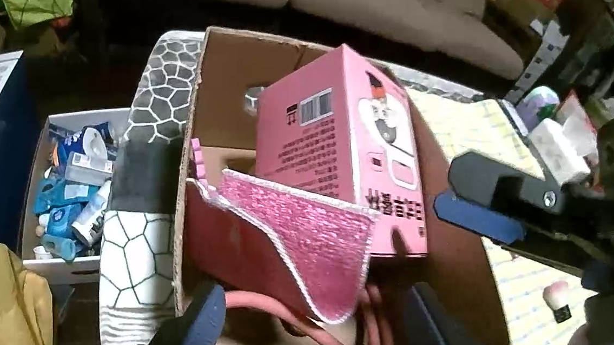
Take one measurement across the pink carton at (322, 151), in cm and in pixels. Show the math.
Real size ≈ 13.4 cm
Edges: (256, 154), (417, 149)
Apparent size = √((417 − 256)² + (154 − 149)²) = 161 px
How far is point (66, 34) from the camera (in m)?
0.831
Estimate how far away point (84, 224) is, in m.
0.501
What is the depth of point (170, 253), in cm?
28.8
